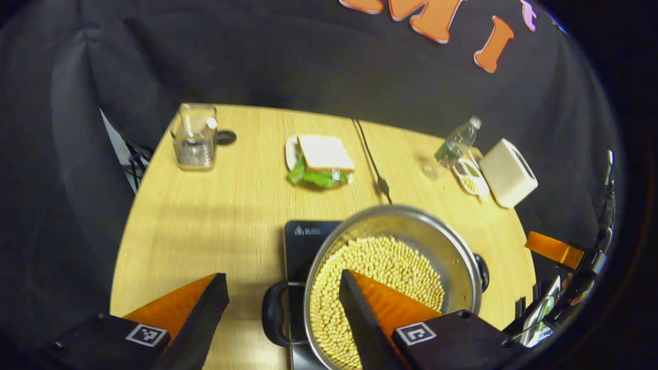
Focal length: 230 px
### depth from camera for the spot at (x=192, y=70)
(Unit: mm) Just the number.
458

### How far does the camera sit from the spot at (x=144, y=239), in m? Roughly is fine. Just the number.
0.24

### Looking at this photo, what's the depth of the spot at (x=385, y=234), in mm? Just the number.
298

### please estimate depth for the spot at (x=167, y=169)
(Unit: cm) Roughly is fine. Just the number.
33

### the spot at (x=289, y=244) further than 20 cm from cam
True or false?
true

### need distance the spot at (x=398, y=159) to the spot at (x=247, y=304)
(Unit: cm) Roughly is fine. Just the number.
50

